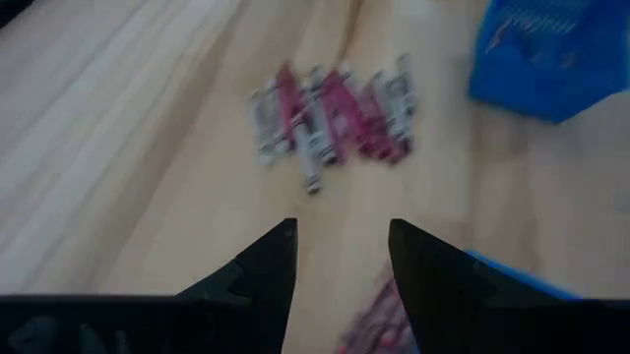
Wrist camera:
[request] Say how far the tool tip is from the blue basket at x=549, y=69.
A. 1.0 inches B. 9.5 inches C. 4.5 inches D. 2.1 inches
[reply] B. 9.5 inches
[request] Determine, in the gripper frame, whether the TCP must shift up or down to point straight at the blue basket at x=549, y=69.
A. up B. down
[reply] A. up
